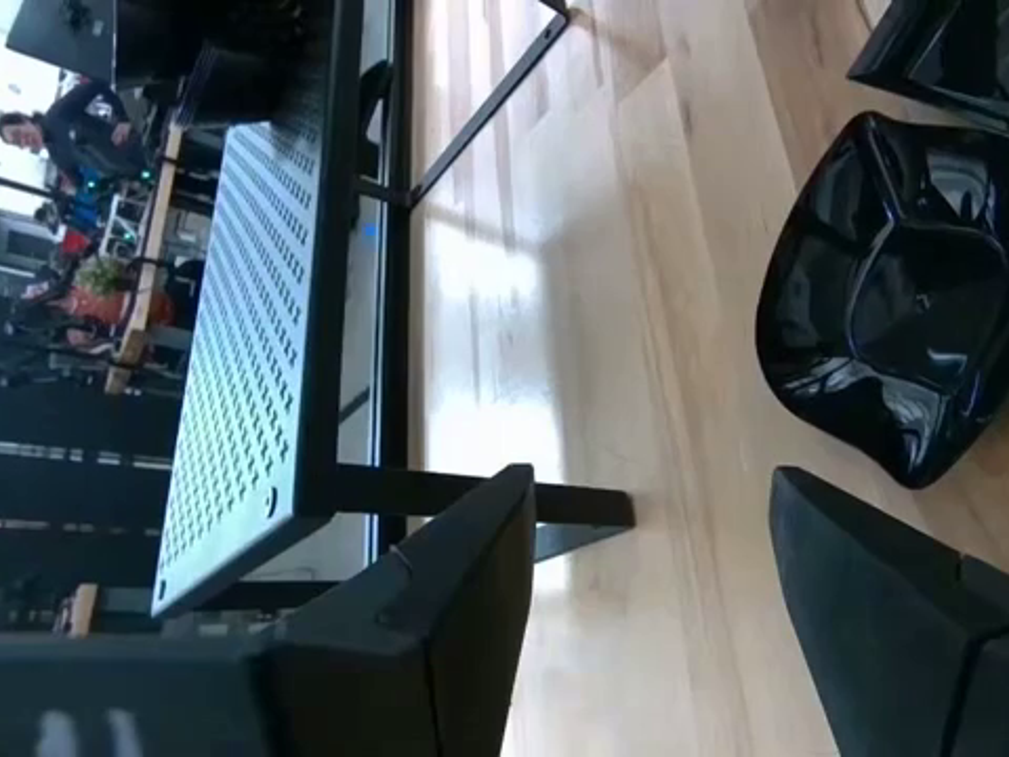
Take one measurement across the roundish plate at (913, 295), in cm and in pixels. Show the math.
True span ≈ 9.0 cm
Opposite edges: (835, 434), (986, 131)
Span in the image = √((986 - 835)² + (434 - 131)²) = 339 px
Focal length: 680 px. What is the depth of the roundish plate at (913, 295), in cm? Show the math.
Depth = focal length · true span / span in the image = 680 · 9.0 / 339 = 18.1 cm
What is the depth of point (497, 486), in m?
0.095
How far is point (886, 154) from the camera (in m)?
0.199
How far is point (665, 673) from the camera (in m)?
0.257
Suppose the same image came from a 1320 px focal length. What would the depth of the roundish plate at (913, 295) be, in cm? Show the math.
Depth = focal length · true span / span in the image = 1320 · 9.0 / 339 = 35.0 cm
